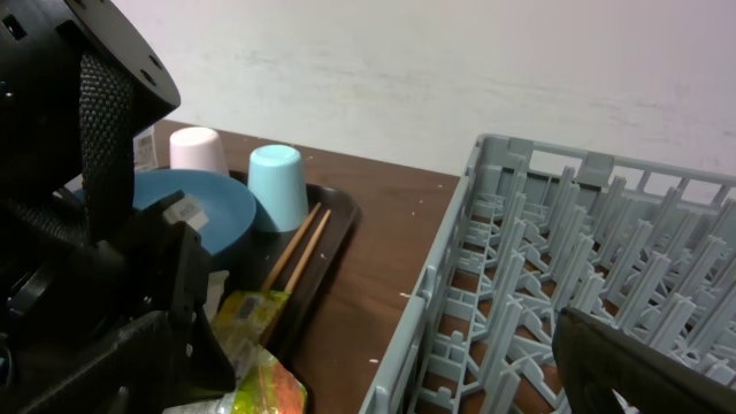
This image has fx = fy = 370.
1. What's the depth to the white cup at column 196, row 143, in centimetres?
44.0 centimetres
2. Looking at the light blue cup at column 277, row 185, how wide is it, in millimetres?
60 millimetres
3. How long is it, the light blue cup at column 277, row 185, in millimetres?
100 millimetres
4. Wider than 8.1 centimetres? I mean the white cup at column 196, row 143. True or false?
False
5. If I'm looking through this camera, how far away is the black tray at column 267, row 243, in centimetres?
41.3 centimetres
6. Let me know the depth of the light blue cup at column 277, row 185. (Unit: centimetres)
40.8 centimetres
